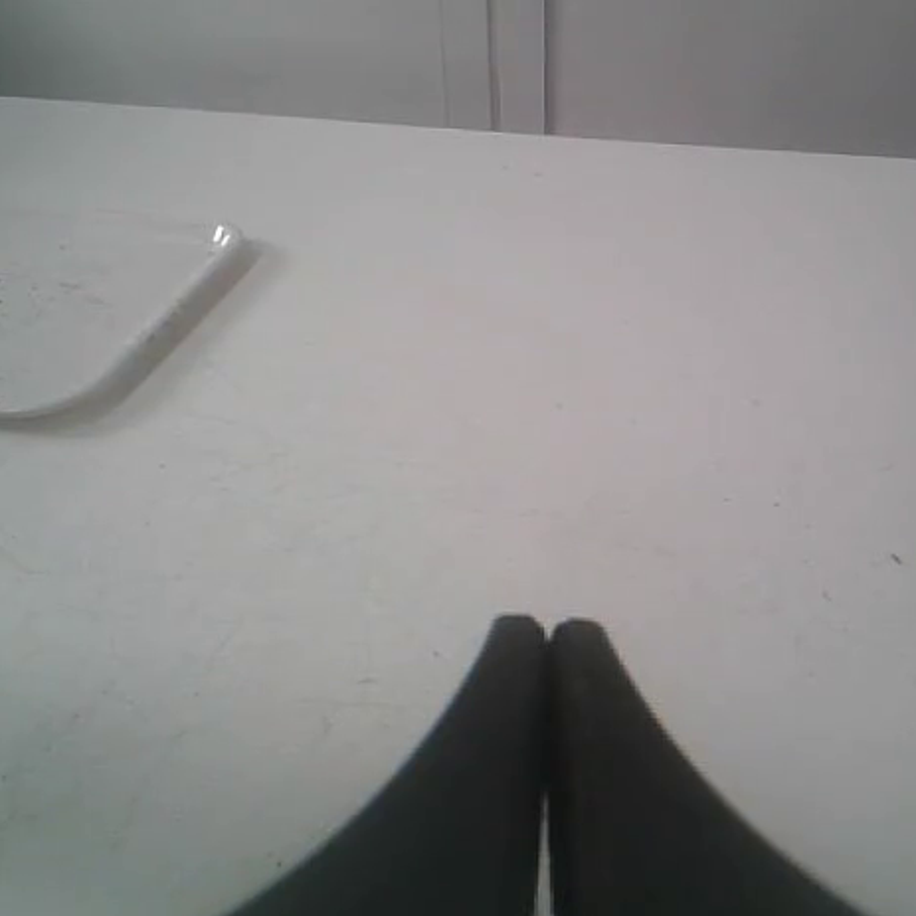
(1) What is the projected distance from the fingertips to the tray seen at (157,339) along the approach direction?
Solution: 361 millimetres.
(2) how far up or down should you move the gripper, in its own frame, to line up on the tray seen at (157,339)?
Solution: 50 millimetres down.
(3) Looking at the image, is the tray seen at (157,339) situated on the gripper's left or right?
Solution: Left.
